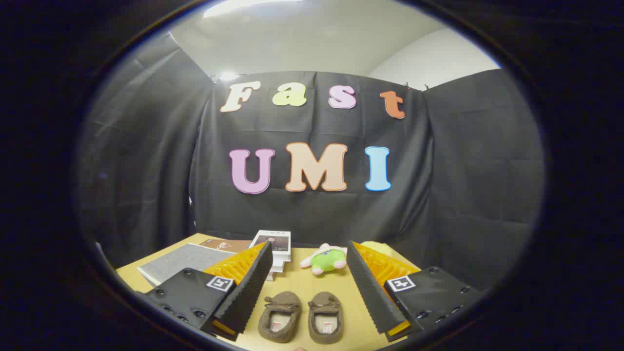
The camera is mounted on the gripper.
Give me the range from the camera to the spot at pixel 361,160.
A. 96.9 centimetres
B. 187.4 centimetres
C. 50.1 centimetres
A.
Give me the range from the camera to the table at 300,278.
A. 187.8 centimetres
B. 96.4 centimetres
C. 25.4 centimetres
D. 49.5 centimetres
D.
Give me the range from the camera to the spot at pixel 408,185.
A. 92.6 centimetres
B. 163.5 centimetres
A.
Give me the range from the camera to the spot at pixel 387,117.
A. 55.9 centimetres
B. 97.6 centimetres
B.
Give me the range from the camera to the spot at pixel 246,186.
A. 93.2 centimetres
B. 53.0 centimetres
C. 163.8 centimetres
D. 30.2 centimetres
A.
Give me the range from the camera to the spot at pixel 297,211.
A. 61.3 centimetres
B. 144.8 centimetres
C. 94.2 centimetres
C.
